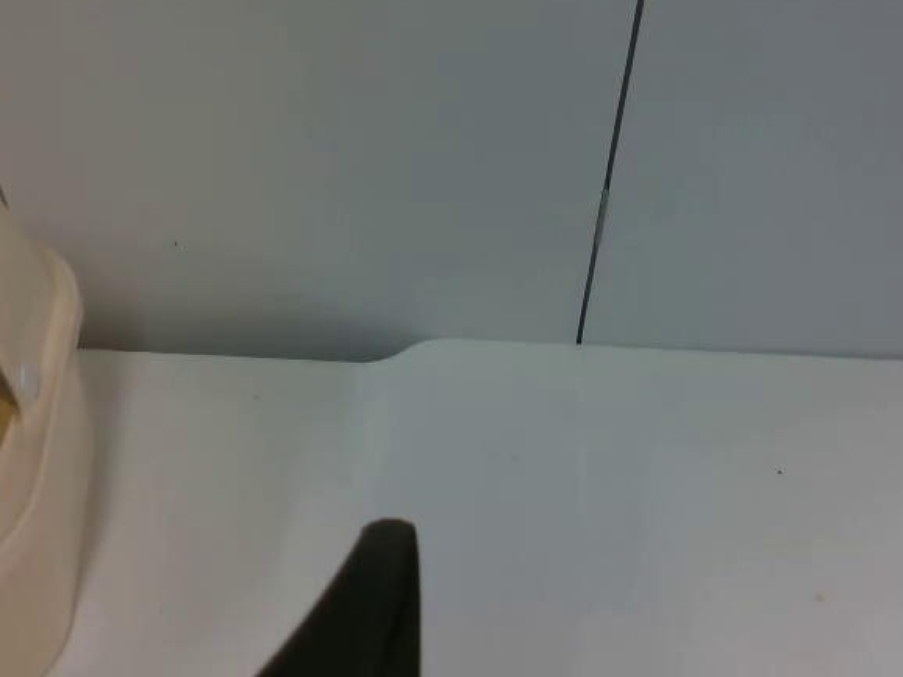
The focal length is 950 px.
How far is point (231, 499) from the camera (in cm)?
60.6
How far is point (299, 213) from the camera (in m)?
0.634
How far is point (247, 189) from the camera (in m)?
0.621
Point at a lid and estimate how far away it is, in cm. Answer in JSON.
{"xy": [5, 271], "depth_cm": 48.0}
